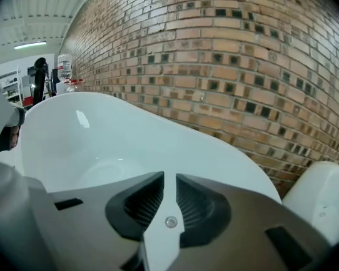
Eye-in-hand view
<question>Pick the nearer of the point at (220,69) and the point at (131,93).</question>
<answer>The point at (220,69)</answer>
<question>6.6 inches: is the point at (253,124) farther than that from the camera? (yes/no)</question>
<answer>Yes</answer>
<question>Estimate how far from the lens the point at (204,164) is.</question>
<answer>Roughly 17.5 inches</answer>
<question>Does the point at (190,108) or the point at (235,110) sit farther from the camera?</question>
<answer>The point at (190,108)</answer>
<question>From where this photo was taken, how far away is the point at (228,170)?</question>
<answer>Roughly 14.5 inches</answer>
